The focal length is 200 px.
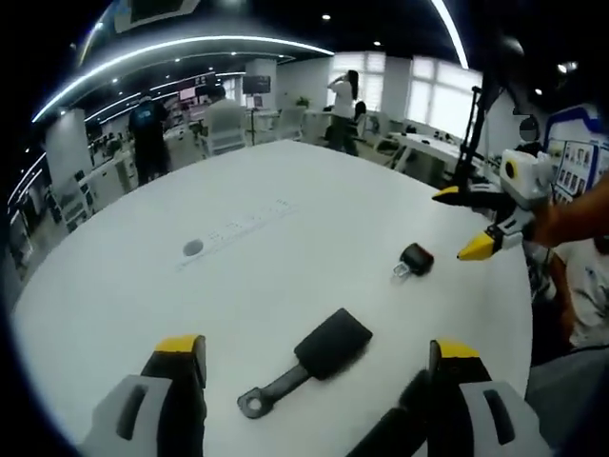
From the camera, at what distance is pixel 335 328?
0.198m

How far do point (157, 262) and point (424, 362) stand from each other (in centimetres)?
44.4

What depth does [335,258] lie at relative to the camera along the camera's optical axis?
320 mm

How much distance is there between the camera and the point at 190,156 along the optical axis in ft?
7.189

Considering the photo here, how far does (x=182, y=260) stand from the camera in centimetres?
29.6

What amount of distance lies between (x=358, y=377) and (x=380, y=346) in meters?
0.048

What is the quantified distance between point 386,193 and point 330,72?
5.122 metres

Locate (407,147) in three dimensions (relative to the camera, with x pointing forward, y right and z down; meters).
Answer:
(1.790, 0.993, -1.049)

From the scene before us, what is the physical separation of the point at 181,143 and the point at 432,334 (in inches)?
118.63

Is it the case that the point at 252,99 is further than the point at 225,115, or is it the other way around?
the point at 252,99

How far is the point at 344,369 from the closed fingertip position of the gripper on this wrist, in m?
0.109

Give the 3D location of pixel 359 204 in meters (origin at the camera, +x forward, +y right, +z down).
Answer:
(0.461, 0.107, -0.099)

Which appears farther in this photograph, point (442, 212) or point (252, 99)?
point (252, 99)

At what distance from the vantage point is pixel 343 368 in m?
0.189

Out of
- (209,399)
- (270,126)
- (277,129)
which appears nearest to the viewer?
(209,399)

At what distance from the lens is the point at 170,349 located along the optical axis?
0.067 m

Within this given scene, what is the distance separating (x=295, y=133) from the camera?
2626 millimetres

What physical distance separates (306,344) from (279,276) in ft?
0.397

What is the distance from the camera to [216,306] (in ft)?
0.784

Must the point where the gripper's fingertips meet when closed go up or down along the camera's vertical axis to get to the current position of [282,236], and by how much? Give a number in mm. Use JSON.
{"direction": "up", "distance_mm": 75}

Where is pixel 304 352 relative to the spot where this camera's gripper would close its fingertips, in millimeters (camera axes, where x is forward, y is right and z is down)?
(66, -13, 48)

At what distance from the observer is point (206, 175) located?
0.592 m

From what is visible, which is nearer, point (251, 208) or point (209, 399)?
point (209, 399)

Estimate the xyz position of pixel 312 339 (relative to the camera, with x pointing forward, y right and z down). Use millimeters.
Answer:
(190, -1, 94)

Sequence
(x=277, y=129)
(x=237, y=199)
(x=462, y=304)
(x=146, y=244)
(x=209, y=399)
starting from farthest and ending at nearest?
(x=277, y=129) > (x=237, y=199) > (x=146, y=244) > (x=462, y=304) > (x=209, y=399)

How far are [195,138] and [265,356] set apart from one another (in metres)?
2.956

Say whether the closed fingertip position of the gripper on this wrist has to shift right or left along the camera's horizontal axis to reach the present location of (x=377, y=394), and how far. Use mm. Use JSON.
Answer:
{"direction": "right", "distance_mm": 63}
